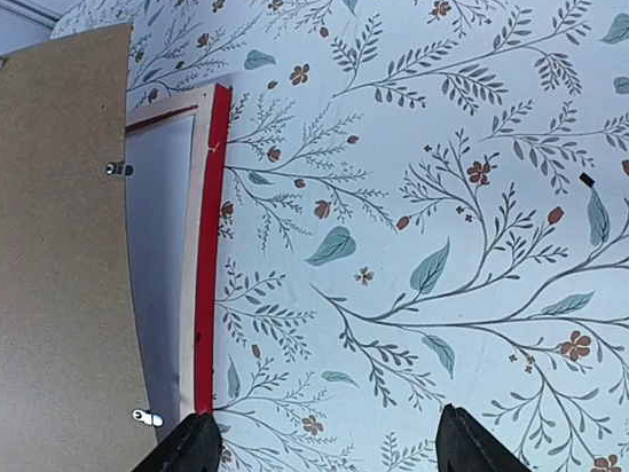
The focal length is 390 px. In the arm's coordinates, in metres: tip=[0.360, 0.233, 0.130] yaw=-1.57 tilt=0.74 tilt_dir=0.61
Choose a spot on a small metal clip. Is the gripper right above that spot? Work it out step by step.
Small metal clip: pixel (141, 415)
Where the gripper would land: (430, 355)
Error right in the image ~ -0.188 m
Error up in the image ~ -0.052 m
Image right, in the arm's axes = (cos(yaw), sin(yaw)) = (cos(-1.57), sin(-1.57)) = (0.001, -1.000)
Image up, in the arm's axes = (-sin(yaw), cos(yaw)) = (1.000, 0.001)
Move = error right * image right + error up * image up = -0.188 * (0.001, -1.000) + (-0.052) * (1.000, 0.001) = (-0.052, 0.188) m
New position = tip + move = (0.360, 0.233) + (-0.052, 0.188) = (0.308, 0.421) m
Distance to move = sqrt((-0.052)**2 + 0.188**2) = 0.195 m
Lined up (within 0.02 m)? 0.195 >= 0.02, so no
